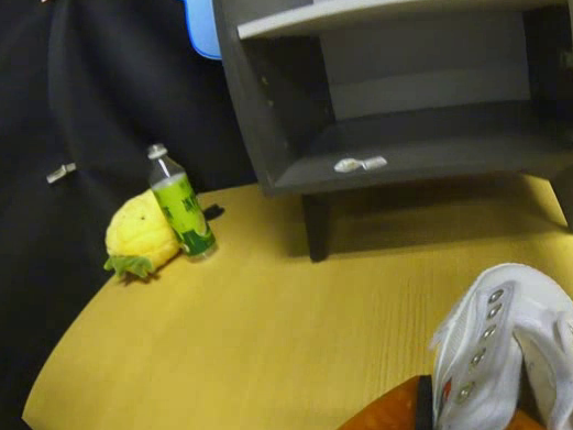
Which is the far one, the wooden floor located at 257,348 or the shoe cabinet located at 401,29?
the shoe cabinet
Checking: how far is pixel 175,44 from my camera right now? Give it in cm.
72.3 centimetres
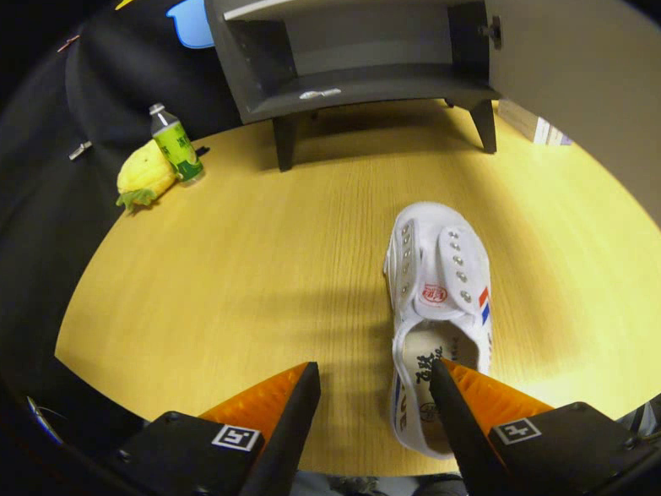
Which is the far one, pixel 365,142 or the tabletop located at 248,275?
pixel 365,142
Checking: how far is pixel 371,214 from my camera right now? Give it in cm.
26.6 centimetres
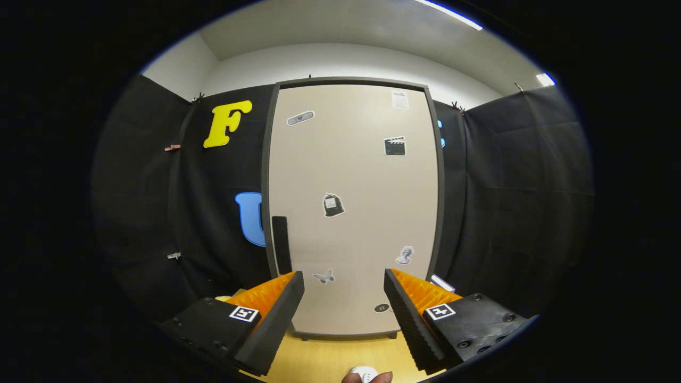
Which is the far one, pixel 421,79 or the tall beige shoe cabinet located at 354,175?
pixel 421,79
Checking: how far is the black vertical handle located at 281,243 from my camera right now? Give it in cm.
33.6 centimetres
